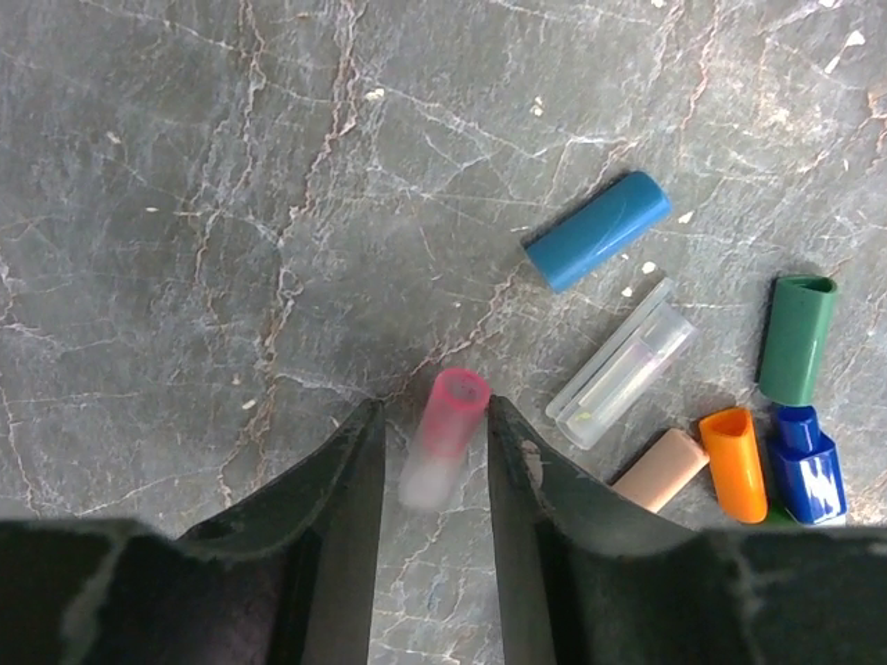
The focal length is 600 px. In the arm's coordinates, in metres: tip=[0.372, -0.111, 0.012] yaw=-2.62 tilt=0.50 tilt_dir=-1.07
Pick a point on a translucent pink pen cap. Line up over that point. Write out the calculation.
Translucent pink pen cap: pixel (460, 394)
Where the gripper would land: (435, 409)
Error right in the picture ≈ 0.006 m
Error up in the picture ≈ 0.004 m
Picture right, in the arm's axes = (cos(yaw), sin(yaw)) = (cos(-2.62), sin(-2.62)) = (-0.867, -0.498)
Picture up, in the arm's axes = (-sin(yaw), cos(yaw)) = (0.498, -0.867)
Move = error right × picture right + error up × picture up = 0.006 × (-0.867, -0.498) + 0.004 × (0.498, -0.867) = (-0.003, -0.006) m
New position = tip + move = (0.372, -0.111) + (-0.003, -0.006) = (0.369, -0.117) m
Distance to move = √((-0.003)² + (-0.006)²) = 0.007 m
Lined up already (within 0.02 m)? 0.007 < 0.02, so yes
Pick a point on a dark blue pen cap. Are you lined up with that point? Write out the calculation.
Dark blue pen cap: pixel (616, 218)
Where the gripper would land: (435, 409)
Error right in the picture ≈ 0.038 m
Error up in the picture ≈ 0.048 m
Picture right, in the arm's axes = (cos(yaw), sin(yaw)) = (cos(-2.62), sin(-2.62)) = (-0.867, -0.498)
Picture up, in the arm's axes = (-sin(yaw), cos(yaw)) = (0.498, -0.867)
Move = error right × picture right + error up × picture up = 0.038 × (-0.867, -0.498) + 0.048 × (0.498, -0.867) = (-0.009, -0.061) m
New position = tip + move = (0.372, -0.111) + (-0.009, -0.061) = (0.363, -0.172) m
Distance to move = √((-0.009)² + (-0.061)²) = 0.062 m
Lined up (within 0.02 m)? 0.062 ≥ 0.02, so no
